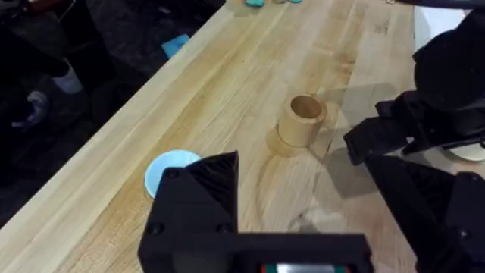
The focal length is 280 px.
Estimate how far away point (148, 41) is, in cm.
184.4
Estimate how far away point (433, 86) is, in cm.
22.2
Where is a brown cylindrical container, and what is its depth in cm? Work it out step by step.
Pixel: (300, 121)
Edge pixels: (292, 146), (310, 96)
Size in pixels = sqrt((310 - 292)**2 + (146 - 96)**2) = 53 px
Actual size ~ 7.6 cm
Depth = focal length * actual size / size in pixels = 280 * 7.6 / 53 = 40.2 cm
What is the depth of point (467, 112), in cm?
26.0
